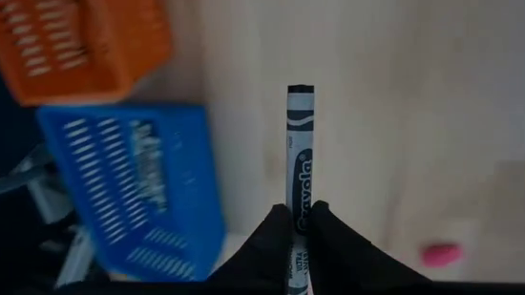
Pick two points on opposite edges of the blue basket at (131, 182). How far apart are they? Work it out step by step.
Actual size ≈ 11.8 cm
Opposite edges: (71, 195), (219, 191)
Size in the image = √((219 - 71)² + (195 - 191)²) = 148 px
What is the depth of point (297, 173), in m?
0.097
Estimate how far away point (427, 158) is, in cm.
17.9
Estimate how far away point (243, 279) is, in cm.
6.0
